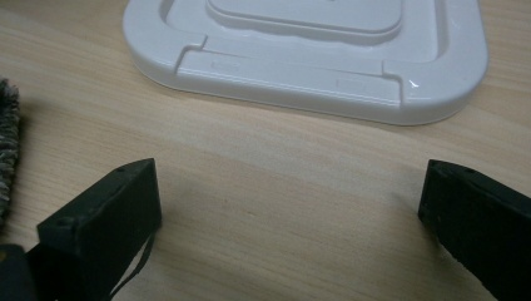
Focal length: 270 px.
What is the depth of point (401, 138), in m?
0.112
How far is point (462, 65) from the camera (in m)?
0.112
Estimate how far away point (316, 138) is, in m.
0.112
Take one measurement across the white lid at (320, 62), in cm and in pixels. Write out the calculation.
Real size ≈ 15.1 cm
Endpoints: (135, 62), (486, 62)
Size in pixels = 486 - 135 = 351 px
